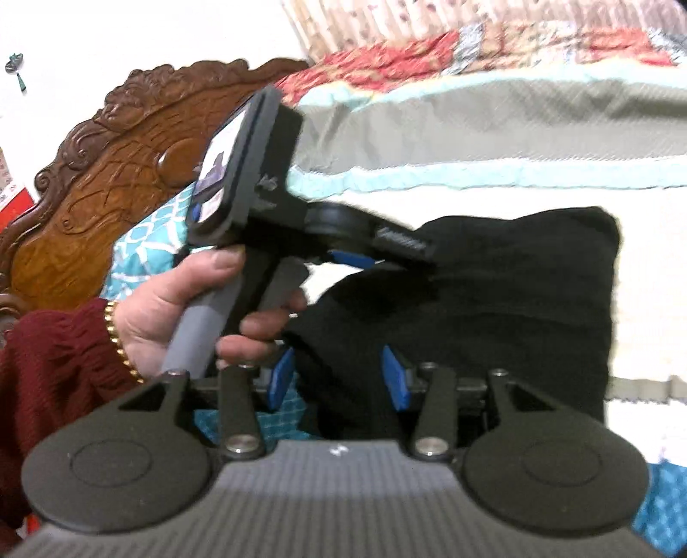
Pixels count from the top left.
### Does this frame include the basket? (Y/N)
N.

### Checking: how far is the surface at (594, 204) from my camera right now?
The camera is 301 mm from the surface at (594, 204).

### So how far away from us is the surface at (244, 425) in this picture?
About 61 mm.

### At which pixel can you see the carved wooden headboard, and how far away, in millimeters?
(107, 163), 771 mm

